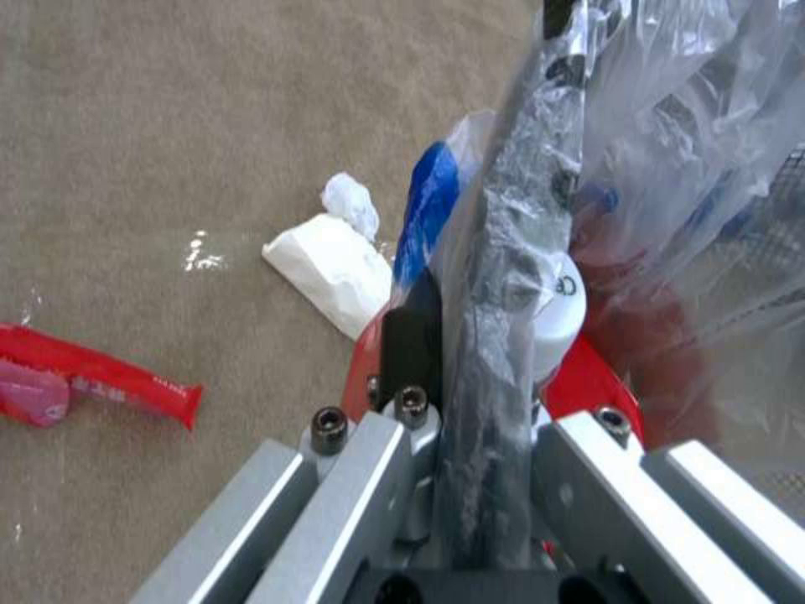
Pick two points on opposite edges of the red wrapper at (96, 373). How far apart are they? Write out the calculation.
Real size ≈ 3.8 cm
Opposite edges: (89, 395), (103, 354)
Size in pixels = √((103 − 89)² + (395 − 354)²) = 43 px
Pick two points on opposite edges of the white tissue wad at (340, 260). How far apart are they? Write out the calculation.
Real size ≈ 10.3 cm
Opposite edges: (306, 296), (362, 237)
Size in pixels = √((362 − 306)² + (296 − 237)²) = 81 px
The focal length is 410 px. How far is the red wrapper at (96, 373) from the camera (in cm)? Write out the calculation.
Depth = focal length × real size / size in pixels = 410 × 3.8 / 43 = 36.2 cm
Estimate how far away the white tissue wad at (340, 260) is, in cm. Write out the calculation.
Depth = focal length × real size / size in pixels = 410 × 10.3 / 81 = 52.1 cm
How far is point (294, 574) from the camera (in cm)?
6.2
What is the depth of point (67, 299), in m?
0.403
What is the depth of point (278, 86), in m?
0.650
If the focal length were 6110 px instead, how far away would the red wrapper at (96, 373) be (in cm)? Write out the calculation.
Depth = focal length × real size / size in pixels = 6110 × 3.8 / 43 = 540.0 cm
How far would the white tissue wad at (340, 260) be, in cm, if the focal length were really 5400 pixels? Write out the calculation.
Depth = focal length × real size / size in pixels = 5400 × 10.3 / 81 = 686.7 cm
